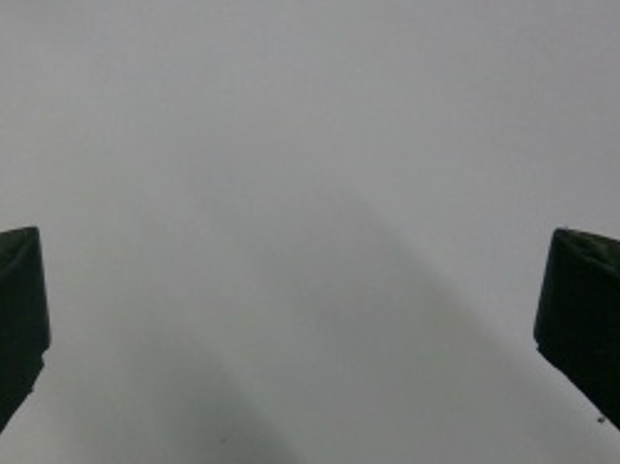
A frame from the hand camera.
In this image, the depth of the spot at pixel (515, 248) is roughly 20 centimetres.
In this photo, of the spot at pixel (295, 166) and the spot at pixel (206, 408), the more distant one is the spot at pixel (295, 166).
The distance from the camera to the spot at pixel (366, 403) is 17 centimetres.
Measured from the camera, the spot at pixel (82, 85) is 20 centimetres away.
The spot at pixel (482, 329) sits 19 centimetres from the camera.
The spot at pixel (480, 35) appears at a camera distance of 26 centimetres.
